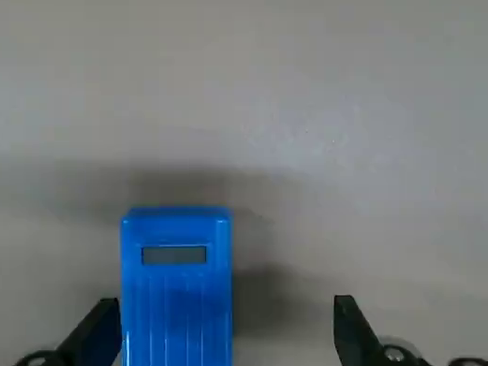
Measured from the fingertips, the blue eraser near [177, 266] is 3 centimeters away.
